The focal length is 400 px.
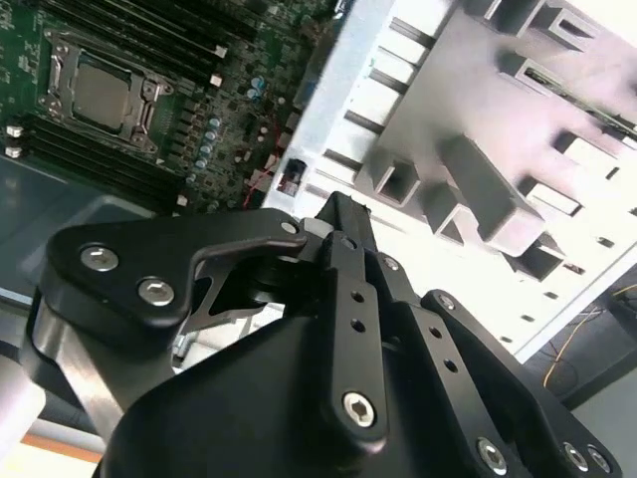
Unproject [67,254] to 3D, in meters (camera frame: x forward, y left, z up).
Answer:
(0.072, 0.046, -0.003)

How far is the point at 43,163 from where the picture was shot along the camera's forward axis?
0.359 metres

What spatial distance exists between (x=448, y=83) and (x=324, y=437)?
0.324 m

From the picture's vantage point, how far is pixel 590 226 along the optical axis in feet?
1.299

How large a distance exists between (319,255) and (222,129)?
253 millimetres

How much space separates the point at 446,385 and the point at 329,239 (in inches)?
2.30

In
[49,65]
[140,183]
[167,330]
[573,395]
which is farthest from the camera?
[573,395]

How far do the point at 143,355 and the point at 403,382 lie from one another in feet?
0.175

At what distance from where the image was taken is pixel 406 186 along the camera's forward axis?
0.341 m

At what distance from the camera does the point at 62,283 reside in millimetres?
68

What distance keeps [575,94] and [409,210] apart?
0.549 feet

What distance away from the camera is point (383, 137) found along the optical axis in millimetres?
352

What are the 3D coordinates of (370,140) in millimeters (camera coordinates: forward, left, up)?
(358, -49, 86)

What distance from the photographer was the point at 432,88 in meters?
0.327

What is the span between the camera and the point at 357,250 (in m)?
0.125

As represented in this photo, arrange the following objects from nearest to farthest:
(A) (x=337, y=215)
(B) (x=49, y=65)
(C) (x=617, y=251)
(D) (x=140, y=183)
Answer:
(A) (x=337, y=215)
(B) (x=49, y=65)
(D) (x=140, y=183)
(C) (x=617, y=251)

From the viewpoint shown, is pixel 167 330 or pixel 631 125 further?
pixel 631 125

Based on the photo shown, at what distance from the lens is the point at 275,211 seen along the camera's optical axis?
12.1cm

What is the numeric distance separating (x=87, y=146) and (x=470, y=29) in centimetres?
33.7

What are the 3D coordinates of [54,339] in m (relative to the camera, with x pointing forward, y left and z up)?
(0.076, 0.051, -0.020)

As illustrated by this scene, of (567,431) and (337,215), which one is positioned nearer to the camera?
(567,431)

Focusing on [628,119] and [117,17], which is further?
[628,119]

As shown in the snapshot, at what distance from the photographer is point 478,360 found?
0.106 m
